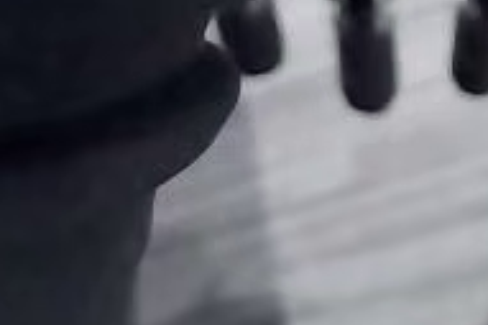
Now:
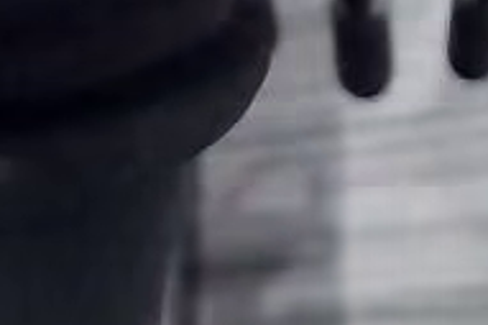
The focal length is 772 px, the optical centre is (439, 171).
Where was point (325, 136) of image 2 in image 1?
[251, 226]
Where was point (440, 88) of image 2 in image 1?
[356, 161]
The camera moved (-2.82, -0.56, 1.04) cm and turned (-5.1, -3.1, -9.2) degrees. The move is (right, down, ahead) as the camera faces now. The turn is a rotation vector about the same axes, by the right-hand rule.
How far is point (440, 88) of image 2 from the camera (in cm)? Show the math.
In image 1: (356, 161)
Lens distortion: small
With the camera's turn undone = (356, 161) rotated by (5.1, 3.1, 9.2) degrees = (406, 83)
Parallax in x = 406 - 440 = -34 px
Pixels from centre = 406 - 439 = -33 px
Depth = (focal length * move right - pixels from centre * move ahead) / parallax = (772 * (-2.82) - (-33) * 1.04) / (-34) = (-2177.04 - (-34.32)) / (-34) = -2142.72 / (-34) = 63.0 cm
